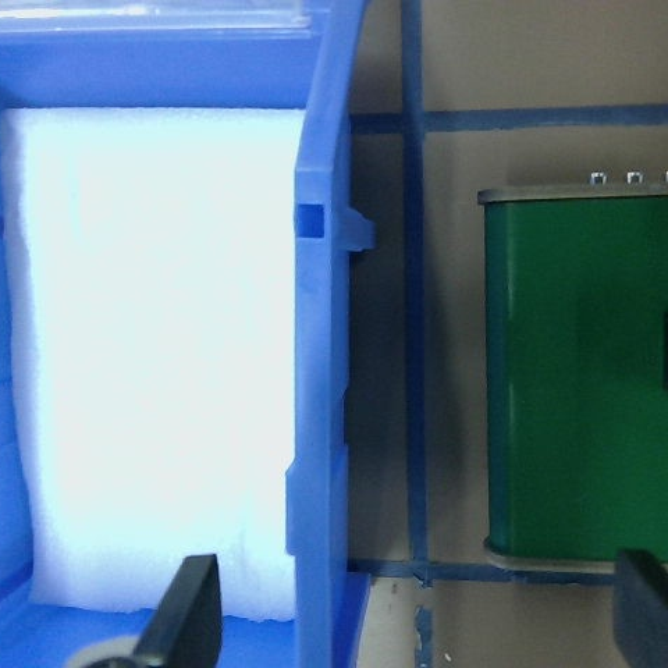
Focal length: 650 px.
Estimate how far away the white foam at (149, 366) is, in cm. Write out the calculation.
Actual size ≈ 25.1 cm
Edge pixels: (146, 606), (153, 110)
Size in the image = sqrt((153 - 146)^2 + (606 - 110)^2) = 496 px
Depth = focal length * actual size / size in the image = 650 * 25.1 / 496 = 32.9 cm
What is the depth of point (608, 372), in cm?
25.8
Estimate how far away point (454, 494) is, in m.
0.34
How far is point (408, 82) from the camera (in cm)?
32.0
